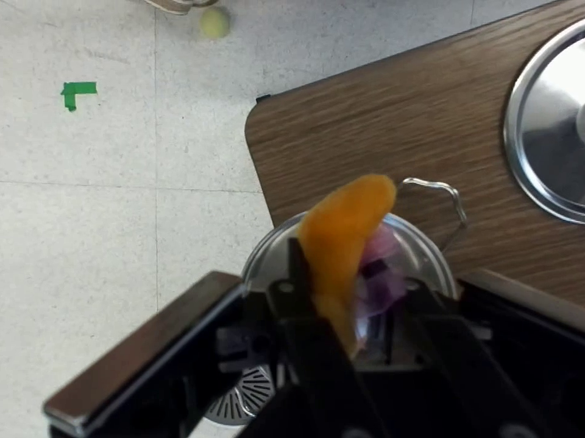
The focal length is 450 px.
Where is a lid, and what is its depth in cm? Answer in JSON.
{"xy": [574, 126], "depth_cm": 21.0}
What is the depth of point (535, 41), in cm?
20.8
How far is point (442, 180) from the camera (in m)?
0.221
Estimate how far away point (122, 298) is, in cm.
102.9
